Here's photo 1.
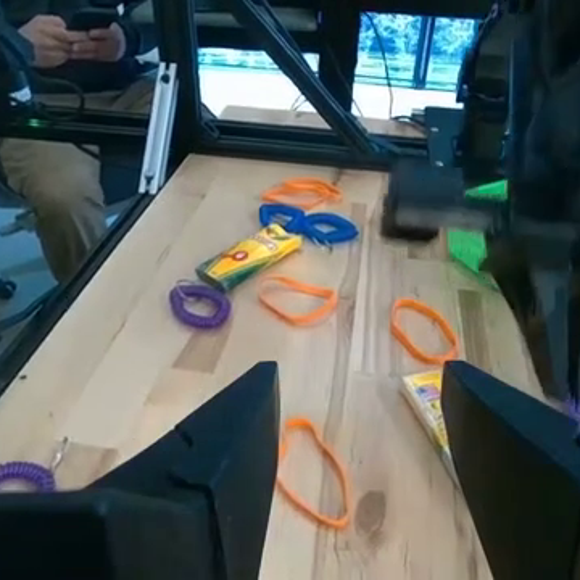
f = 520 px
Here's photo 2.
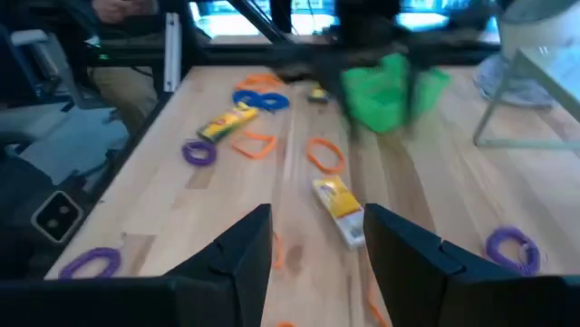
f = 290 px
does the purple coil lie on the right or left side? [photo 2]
Right

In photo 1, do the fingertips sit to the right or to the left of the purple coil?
Right

